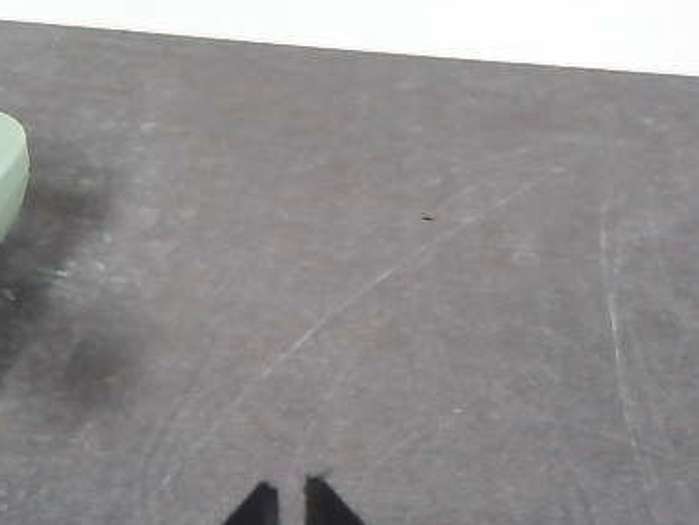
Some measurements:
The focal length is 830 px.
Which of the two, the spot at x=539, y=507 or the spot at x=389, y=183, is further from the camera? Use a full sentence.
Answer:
Between the spot at x=389, y=183 and the spot at x=539, y=507, the one that lies farther from the camera is the spot at x=389, y=183.
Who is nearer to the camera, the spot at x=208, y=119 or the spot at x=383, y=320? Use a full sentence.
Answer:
Comparing the spot at x=208, y=119 and the spot at x=383, y=320, the smaller distance from the camera belongs to the spot at x=383, y=320.
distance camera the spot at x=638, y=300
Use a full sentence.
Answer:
From where the picture was taken, the spot at x=638, y=300 is about 40.7 cm away.
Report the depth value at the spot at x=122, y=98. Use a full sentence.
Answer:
From the lens, the spot at x=122, y=98 is about 55.5 cm away.
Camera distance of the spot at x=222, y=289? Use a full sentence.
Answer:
The z-distance from the camera to the spot at x=222, y=289 is 37.4 cm.
